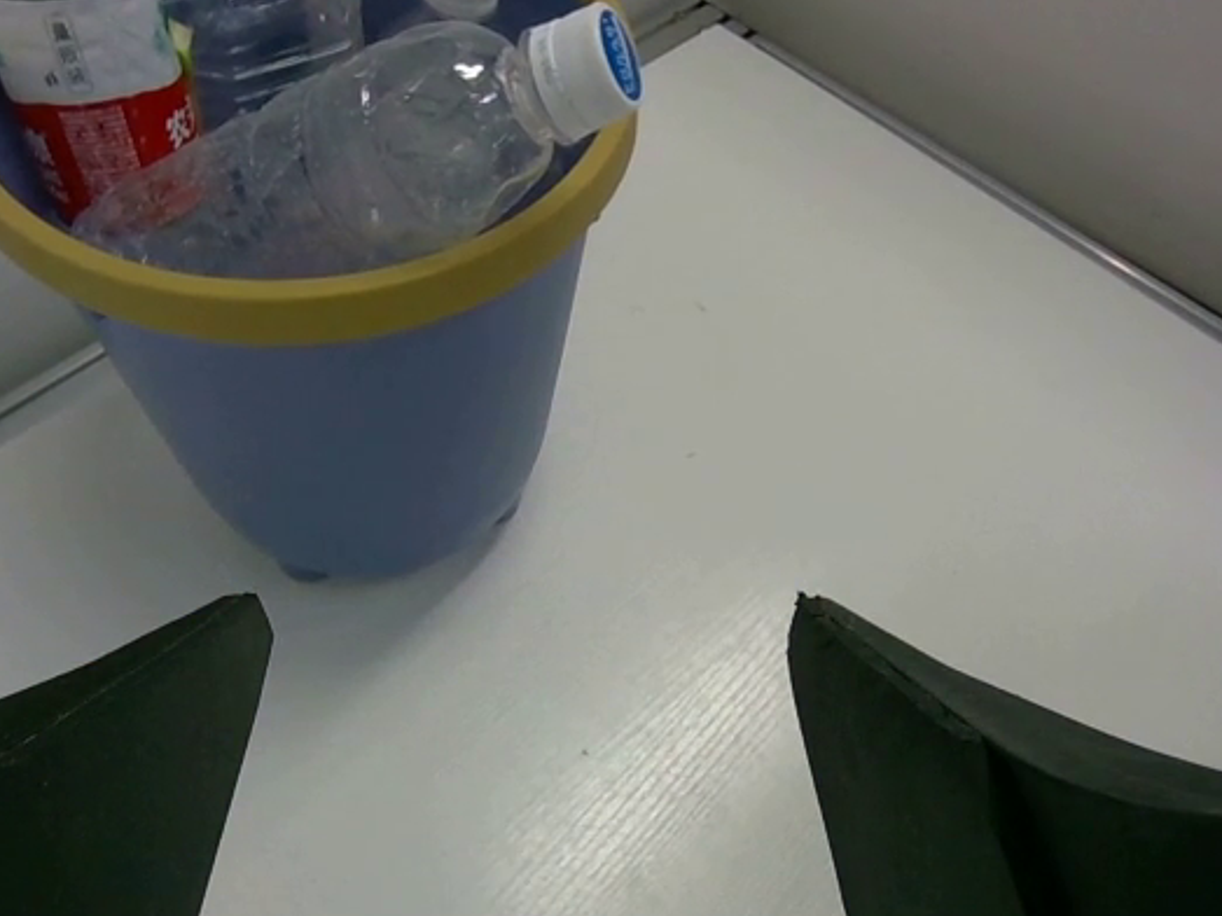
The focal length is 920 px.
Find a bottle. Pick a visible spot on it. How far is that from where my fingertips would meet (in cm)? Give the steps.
Where the fingertips would meet: pixel (518, 617), depth ≈ 14.9 cm
Bottle: pixel (398, 153), depth ≈ 27.1 cm
Forward = object depth - fingertip depth = 27.1 - 14.9 = 12.2 cm
Right of the fingertips ≈ -4.1 cm
Down from the fingertips ≈ -12.2 cm
Distance = sqrt(forward^2 + right^2 + down^2) = sqrt(12.2^2 + (-4.1)^2 + (-12.2)^2) = 17.7 cm
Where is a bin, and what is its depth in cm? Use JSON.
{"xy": [356, 419], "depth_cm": 35.1}
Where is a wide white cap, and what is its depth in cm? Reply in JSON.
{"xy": [585, 59], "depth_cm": 24.5}
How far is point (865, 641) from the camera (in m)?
0.12
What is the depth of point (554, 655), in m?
0.52
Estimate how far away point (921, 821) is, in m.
0.10
